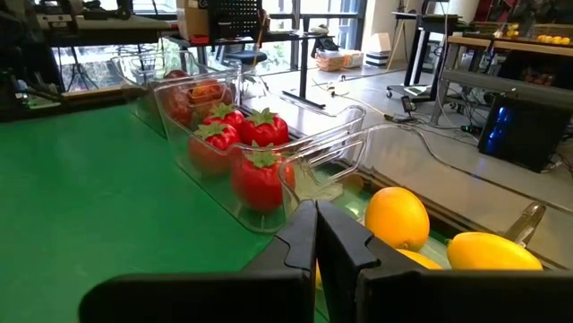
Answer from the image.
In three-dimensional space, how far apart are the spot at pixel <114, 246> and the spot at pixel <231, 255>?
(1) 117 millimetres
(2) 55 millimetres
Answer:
1
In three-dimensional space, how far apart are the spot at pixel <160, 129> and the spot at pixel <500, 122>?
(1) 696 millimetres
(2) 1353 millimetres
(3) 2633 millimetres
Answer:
3
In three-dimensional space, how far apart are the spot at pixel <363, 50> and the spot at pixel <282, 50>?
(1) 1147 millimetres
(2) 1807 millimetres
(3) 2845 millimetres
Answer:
2
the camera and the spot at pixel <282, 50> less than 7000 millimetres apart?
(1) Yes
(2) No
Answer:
1
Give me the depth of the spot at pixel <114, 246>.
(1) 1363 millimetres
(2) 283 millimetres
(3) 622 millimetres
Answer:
2
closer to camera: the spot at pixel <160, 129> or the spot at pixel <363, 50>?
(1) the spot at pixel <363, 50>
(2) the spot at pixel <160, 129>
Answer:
2
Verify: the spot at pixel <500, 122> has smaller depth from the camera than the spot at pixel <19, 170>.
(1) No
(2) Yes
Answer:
1
